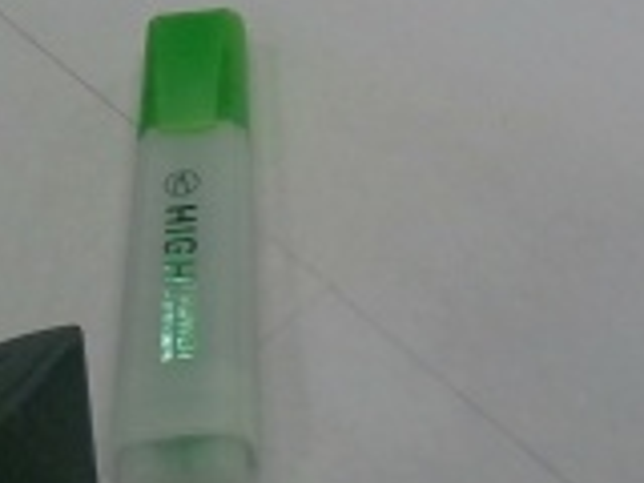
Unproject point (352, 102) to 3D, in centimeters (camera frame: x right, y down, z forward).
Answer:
(0.8, -3.3, 21.4)

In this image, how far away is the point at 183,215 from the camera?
176 millimetres

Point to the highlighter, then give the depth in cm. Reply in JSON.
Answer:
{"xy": [191, 251], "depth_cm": 17.0}

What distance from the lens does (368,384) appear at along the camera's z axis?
0.166m

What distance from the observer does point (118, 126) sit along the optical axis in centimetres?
21.5

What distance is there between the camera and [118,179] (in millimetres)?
205

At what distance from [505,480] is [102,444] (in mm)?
75

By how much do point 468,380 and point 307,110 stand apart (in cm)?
8.1

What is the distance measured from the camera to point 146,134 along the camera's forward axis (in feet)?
0.635

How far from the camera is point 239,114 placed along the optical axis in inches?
7.77

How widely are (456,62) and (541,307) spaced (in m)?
0.074

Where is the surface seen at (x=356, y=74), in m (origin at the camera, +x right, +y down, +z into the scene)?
(0.009, -0.041, 0.220)

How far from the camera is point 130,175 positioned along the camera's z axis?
20.6 cm

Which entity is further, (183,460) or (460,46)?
(460,46)

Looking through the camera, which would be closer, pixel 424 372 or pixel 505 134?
pixel 424 372

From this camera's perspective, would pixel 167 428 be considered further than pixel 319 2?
No

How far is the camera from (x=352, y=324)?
175 mm
